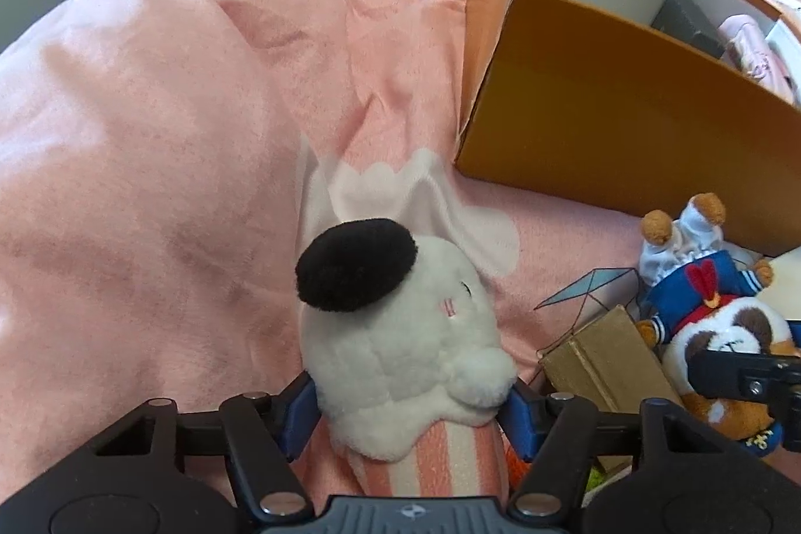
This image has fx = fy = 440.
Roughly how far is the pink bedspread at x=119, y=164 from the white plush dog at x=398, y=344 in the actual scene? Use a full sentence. From the pink bedspread to the white plush dog it is 4.1 inches.
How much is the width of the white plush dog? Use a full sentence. The white plush dog is roughly 2.5 inches across.
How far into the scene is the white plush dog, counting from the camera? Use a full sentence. Along the camera's viewing axis, the white plush dog is 4.9 inches out.
